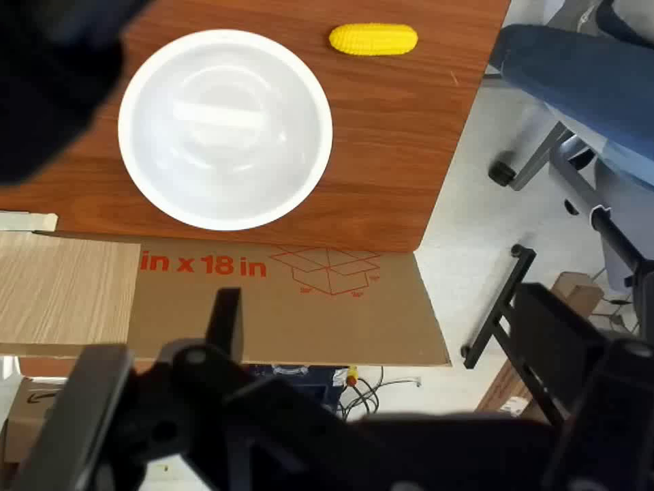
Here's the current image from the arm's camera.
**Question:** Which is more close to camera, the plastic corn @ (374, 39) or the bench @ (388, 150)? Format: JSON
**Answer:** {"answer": "plastic corn"}

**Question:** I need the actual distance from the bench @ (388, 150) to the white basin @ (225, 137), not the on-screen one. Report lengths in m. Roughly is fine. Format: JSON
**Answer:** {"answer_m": 0.19}

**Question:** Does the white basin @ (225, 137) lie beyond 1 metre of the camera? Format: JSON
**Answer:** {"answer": false}

